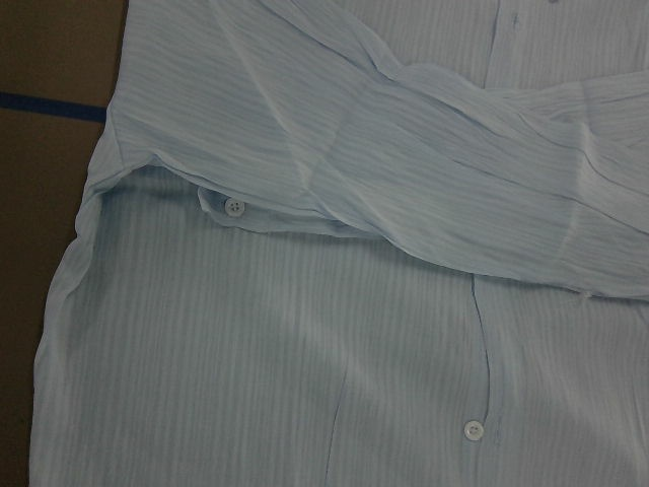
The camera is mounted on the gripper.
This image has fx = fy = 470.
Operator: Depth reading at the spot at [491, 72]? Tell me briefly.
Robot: Close to 34.7cm.
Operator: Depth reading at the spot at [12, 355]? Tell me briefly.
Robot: Close to 26.3cm.
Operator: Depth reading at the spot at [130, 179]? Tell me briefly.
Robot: Close to 28.8cm.
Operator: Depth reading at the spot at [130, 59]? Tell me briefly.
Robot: Close to 29.5cm.
